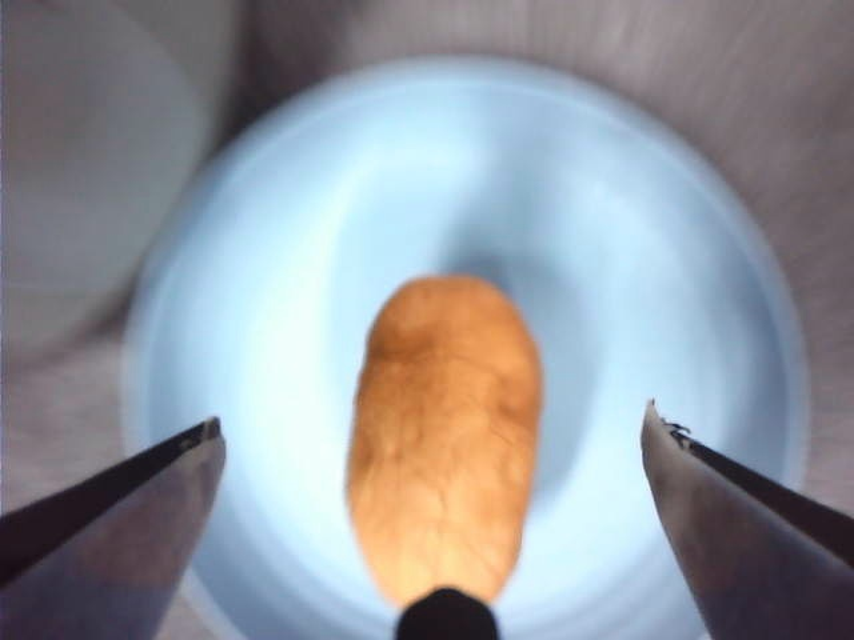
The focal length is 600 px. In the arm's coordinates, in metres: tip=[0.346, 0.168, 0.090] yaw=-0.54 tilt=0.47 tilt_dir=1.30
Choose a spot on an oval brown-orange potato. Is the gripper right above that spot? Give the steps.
Oval brown-orange potato: pixel (449, 399)
Going straight down, the gripper lands at: (445, 426)
Gap right in the picture ~ 0.001 m
Gap up in the picture ~ 0.008 m
Picture right, in the arm's axes = (cos(yaw), sin(yaw)) = (cos(-0.54), sin(-0.54)) = (0.858, -0.514)
Picture up, in the arm's axes = (-sin(yaw), cos(yaw)) = (0.514, 0.858)
Move = gap right * picture right + gap up * picture up = 0.001 * (0.858, -0.514) + 0.008 * (0.514, 0.858) = (0.005, 0.006) m
New position = tip + move = (0.346, 0.168) + (0.005, 0.006) = (0.351, 0.174) m
Length of the move = sqrt(0.005**2 + 0.006**2) = 0.008 m
Lined up (within 0.02 m)? 0.008 < 0.02, so yes
